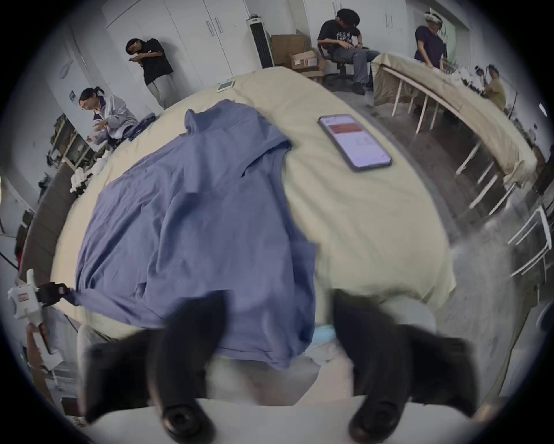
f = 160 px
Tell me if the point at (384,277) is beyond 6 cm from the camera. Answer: Yes
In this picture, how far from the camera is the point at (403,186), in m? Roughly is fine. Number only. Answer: 0.19
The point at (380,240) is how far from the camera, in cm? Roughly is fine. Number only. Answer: 16
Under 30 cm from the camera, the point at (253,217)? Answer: Yes
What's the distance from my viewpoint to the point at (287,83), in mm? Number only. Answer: 445
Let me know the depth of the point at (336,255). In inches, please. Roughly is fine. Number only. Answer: 7
